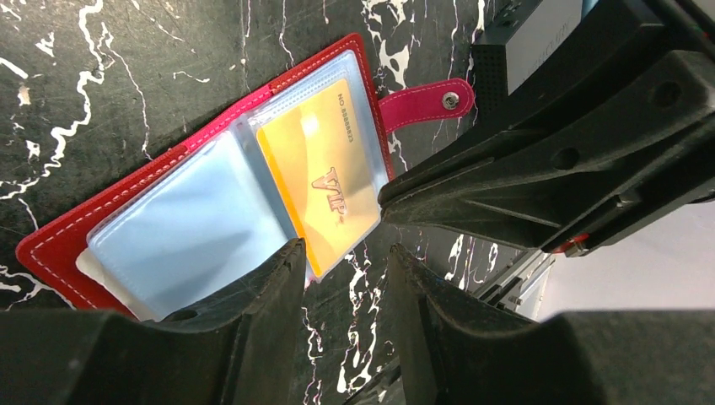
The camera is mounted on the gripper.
From the tips of the fingers, how far forward along the approach axis is the orange credit card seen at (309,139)? Answer: roughly 4.4 centimetres
Is the gripper to the left of the orange credit card in the image? Answer: no
